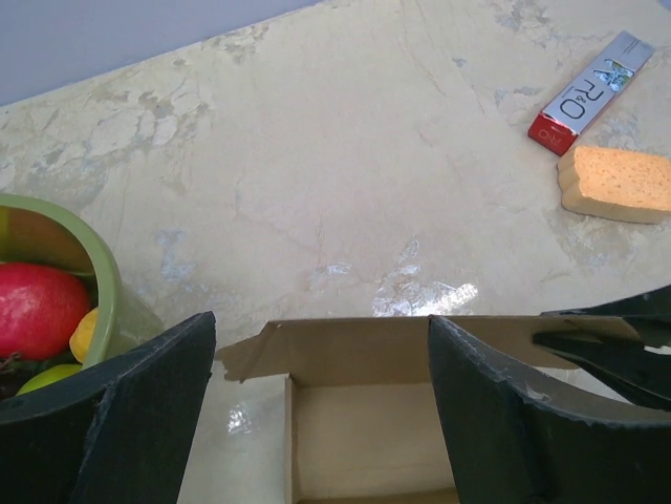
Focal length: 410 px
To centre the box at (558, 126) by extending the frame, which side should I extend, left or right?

Right.

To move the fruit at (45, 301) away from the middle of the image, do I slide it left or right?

Left.

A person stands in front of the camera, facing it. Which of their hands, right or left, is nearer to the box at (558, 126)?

Left.

